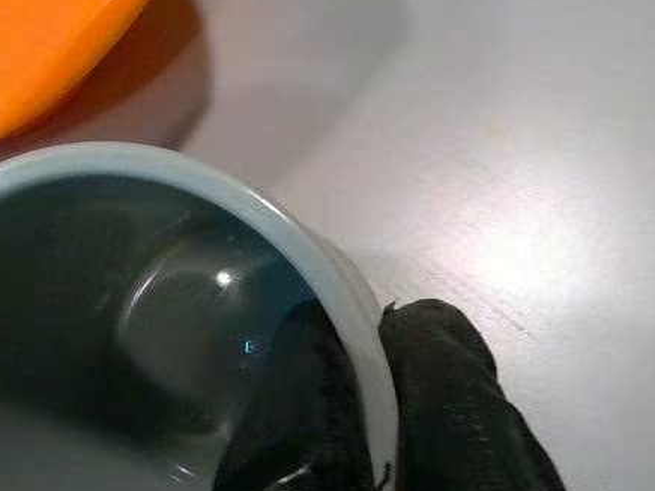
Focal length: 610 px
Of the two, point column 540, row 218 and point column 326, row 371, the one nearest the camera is point column 326, row 371.
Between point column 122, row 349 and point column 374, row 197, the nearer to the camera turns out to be point column 122, row 349.
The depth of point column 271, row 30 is 19.2 centimetres.
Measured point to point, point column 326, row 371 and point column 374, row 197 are 10.3 centimetres apart.
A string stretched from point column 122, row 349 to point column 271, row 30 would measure 10.8 centimetres.
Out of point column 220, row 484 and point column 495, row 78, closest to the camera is point column 220, row 484.
